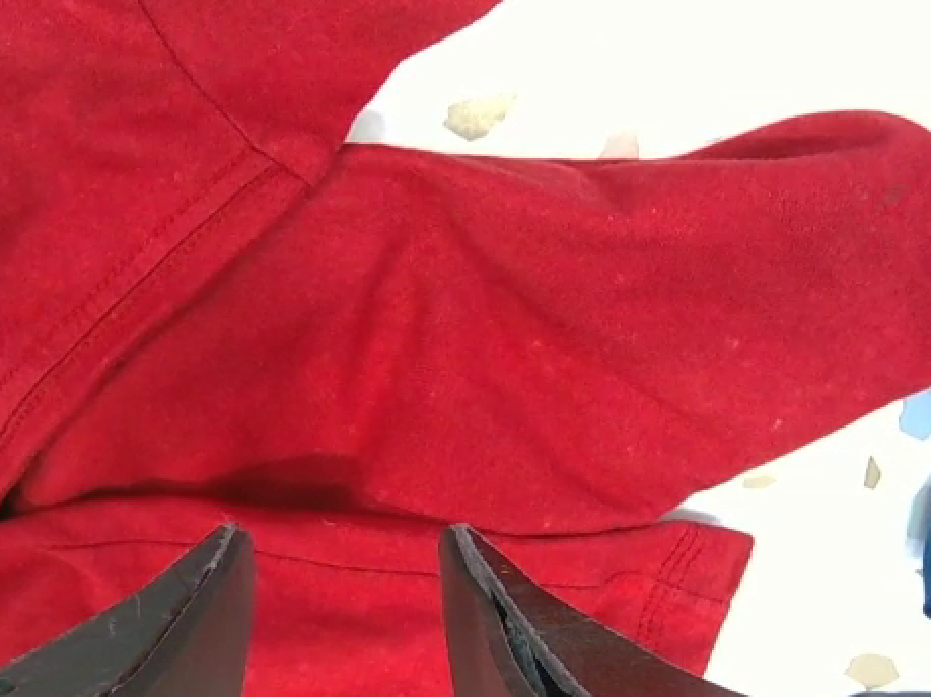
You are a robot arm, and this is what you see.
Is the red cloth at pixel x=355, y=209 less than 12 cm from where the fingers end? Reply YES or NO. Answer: YES
